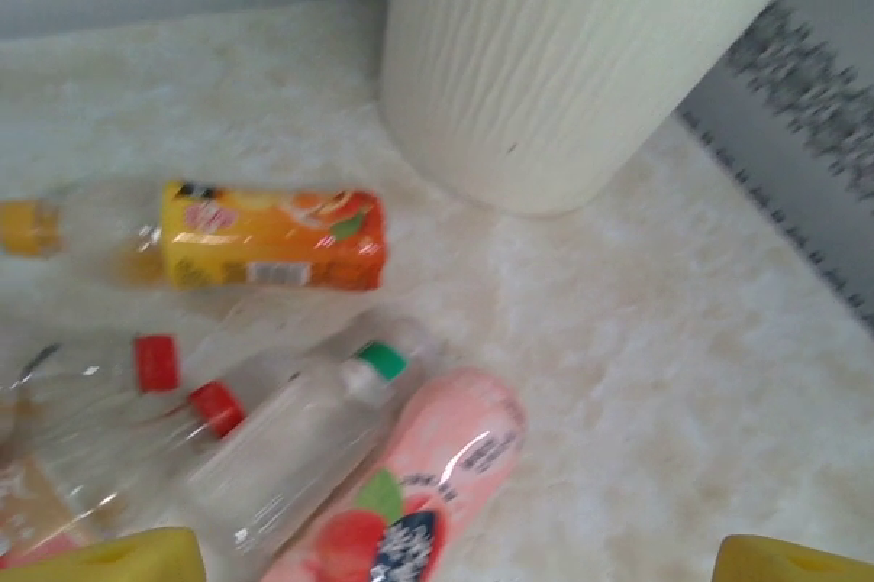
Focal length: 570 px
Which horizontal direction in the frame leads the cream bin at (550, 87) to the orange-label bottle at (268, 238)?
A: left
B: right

A: left

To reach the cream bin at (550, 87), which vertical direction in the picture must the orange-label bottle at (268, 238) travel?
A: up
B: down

A: up

